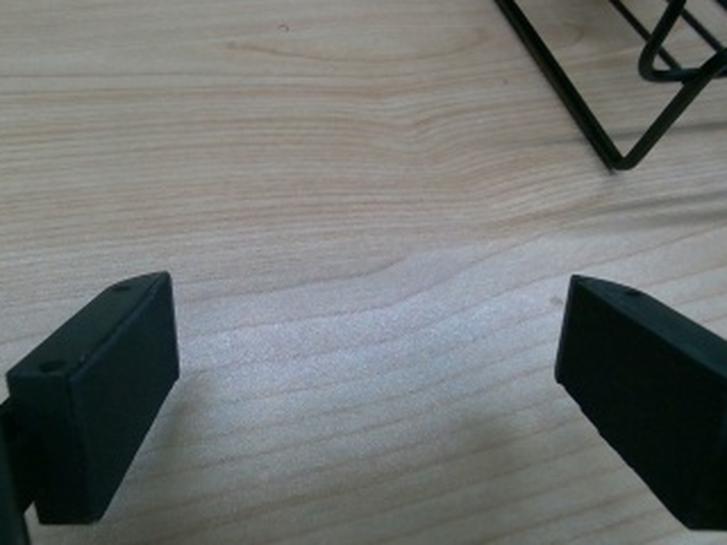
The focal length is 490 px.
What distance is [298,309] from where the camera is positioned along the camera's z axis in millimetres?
121

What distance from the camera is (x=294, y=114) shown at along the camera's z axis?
0.15 meters

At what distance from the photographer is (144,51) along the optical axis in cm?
16.1

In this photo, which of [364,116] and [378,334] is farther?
[364,116]

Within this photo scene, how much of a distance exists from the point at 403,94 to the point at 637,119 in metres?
0.08

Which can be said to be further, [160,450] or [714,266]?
[714,266]

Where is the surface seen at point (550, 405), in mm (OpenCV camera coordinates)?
(43, 31, 119)

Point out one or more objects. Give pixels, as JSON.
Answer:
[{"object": "wire rack", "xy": [669, 73]}]

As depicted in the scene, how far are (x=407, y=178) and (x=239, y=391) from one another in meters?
0.08

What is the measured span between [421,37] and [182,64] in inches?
3.47

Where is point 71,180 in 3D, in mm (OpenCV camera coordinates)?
(-81, -26, 129)

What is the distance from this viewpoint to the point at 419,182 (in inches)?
5.86

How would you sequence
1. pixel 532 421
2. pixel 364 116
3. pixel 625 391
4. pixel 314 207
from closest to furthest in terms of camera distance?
pixel 625 391
pixel 532 421
pixel 314 207
pixel 364 116

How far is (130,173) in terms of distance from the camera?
0.438 ft

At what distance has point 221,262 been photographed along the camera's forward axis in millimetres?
124

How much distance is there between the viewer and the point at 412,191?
146mm

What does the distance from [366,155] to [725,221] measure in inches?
4.40

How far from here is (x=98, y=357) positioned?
2.53 inches
